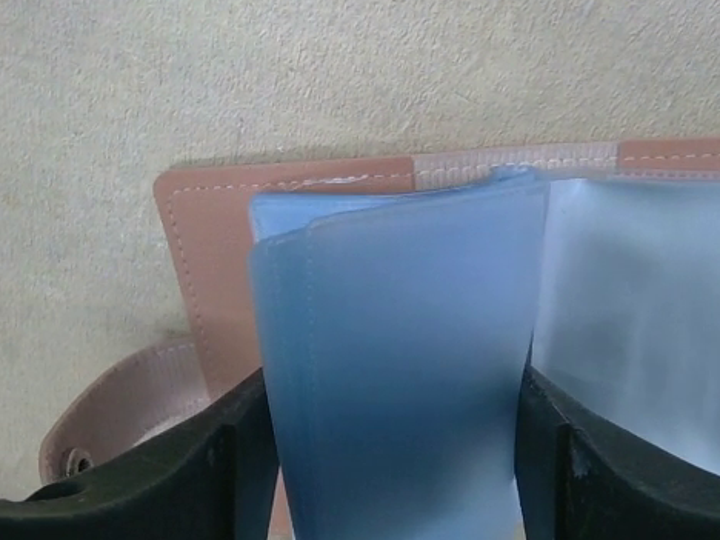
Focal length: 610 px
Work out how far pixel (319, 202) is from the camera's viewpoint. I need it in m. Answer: roughly 0.133 metres
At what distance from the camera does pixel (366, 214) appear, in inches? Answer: roughly 4.1 inches
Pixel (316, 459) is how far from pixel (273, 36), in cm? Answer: roughly 8.4 centimetres
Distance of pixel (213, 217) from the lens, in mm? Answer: roughly 143 millimetres
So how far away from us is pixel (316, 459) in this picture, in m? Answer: roughly 0.111 metres
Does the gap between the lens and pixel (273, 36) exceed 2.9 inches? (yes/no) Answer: yes
